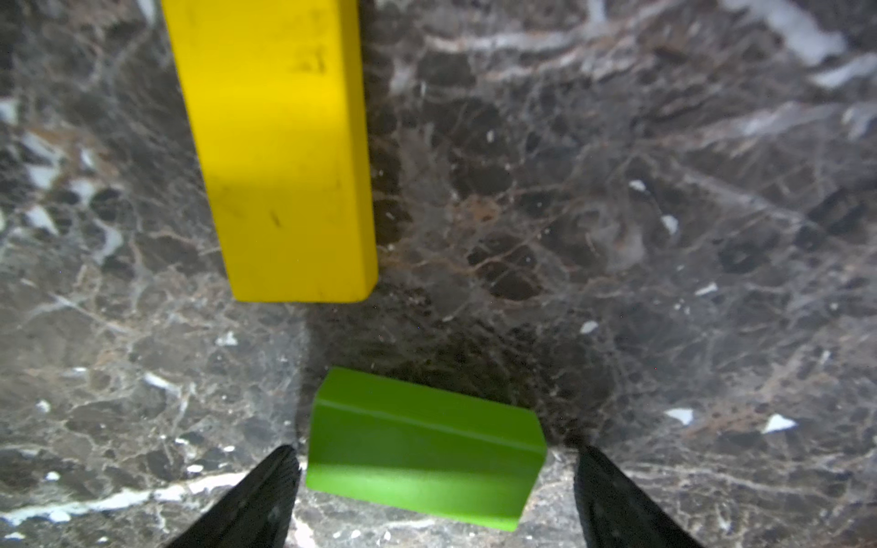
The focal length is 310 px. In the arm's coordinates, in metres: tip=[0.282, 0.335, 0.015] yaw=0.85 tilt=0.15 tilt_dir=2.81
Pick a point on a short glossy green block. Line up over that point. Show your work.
Short glossy green block: at (422, 455)
Where the gripper would land: (436, 455)
Gap right in the picture ≈ -0.003 m
Gap up in the picture ≈ 0.015 m
Picture right, in the arm's axes = (cos(yaw), sin(yaw)) = (cos(0.85), sin(0.85)) = (0.660, 0.751)
Picture up, in the arm's axes = (-sin(yaw), cos(yaw)) = (-0.751, 0.660)
Move = gap right × picture right + gap up × picture up = -0.003 × (0.660, 0.751) + 0.015 × (-0.751, 0.660) = (-0.013, 0.008) m
Goal = tip + move = (0.282, 0.335) + (-0.013, 0.008) = (0.269, 0.343) m
Distance to move = √((-0.013)² + 0.008²) = 0.015 m
Lined up before the move (within 0.02 m)? 0.015 < 0.02, so yes
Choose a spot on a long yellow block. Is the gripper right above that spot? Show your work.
Long yellow block: at (279, 152)
Where the gripper would land: (436, 455)
Gap right in the picture ≈ -0.028 m
Gap up in the picture ≈ 0.080 m
Picture right, in the arm's axes = (cos(yaw), sin(yaw)) = (cos(0.85), sin(0.85)) = (0.660, 0.751)
Picture up, in the arm's axes = (-sin(yaw), cos(yaw)) = (-0.751, 0.660)
Move = gap right × picture right + gap up × picture up = -0.028 × (0.660, 0.751) + 0.080 × (-0.751, 0.660) = (-0.079, 0.032) m
Goal = tip + move = (0.282, 0.335) + (-0.079, 0.032) = (0.203, 0.367) m
Distance to move = √((-0.079)² + 0.032²) = 0.085 m
Lined up (within 0.02 m)? 0.085 ≥ 0.02, so no
